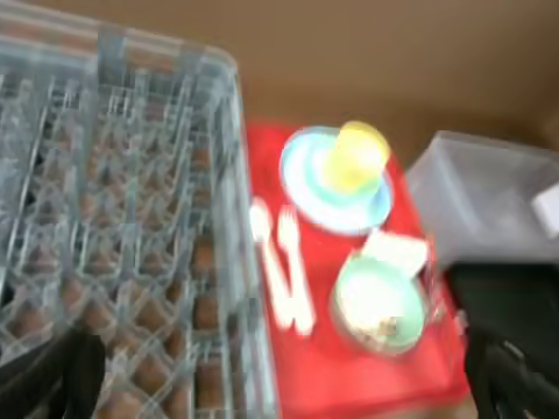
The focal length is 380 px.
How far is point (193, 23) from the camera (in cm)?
58.7
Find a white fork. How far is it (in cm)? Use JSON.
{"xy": [303, 309], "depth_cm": 44.7}
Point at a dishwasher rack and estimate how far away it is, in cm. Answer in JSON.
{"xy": [80, 196], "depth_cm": 42.0}
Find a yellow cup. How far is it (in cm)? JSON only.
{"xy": [358, 157], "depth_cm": 49.9}
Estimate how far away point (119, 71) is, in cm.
48.4
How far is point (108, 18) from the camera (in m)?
0.56
